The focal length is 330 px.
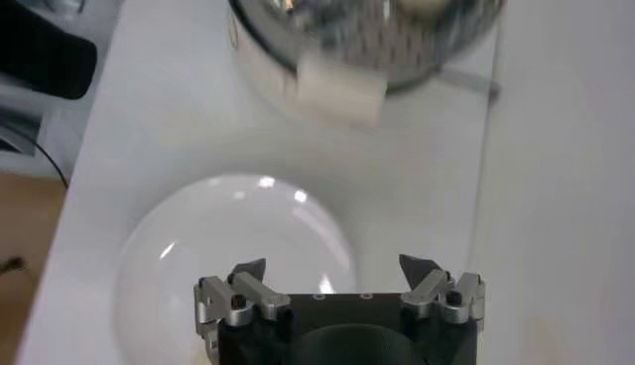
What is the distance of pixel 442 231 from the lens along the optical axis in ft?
1.72

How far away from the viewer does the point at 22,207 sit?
3.215 feet

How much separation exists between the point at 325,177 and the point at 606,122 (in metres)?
0.35

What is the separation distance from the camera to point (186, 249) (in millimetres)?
428

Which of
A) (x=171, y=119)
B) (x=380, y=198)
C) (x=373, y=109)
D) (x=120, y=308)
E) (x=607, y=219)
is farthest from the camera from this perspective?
(x=380, y=198)

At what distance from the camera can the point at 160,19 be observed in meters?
0.45

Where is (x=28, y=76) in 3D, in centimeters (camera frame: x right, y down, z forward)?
(-68.6, -26.3, 76.1)

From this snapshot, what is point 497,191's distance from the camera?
510 mm

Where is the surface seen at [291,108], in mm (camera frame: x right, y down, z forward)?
(-43, -119, 484)

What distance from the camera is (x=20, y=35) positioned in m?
0.72

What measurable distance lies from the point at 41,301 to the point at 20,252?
0.81 metres

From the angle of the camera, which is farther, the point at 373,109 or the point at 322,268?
the point at 322,268

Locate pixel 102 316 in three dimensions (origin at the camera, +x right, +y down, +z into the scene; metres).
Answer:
(-0.273, 0.161, 0.406)

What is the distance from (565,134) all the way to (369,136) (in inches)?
10.14

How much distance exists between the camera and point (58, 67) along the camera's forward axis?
79.5 cm

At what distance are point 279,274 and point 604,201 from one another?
39.9cm

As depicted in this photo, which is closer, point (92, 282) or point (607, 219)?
point (607, 219)

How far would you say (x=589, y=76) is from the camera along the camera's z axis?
407 mm

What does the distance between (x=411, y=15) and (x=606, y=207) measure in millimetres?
305

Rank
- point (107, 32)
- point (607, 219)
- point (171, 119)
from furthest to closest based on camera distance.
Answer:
point (107, 32), point (171, 119), point (607, 219)

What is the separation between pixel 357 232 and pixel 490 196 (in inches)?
8.93

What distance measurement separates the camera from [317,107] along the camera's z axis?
0.968ft

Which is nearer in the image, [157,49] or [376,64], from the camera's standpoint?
[376,64]
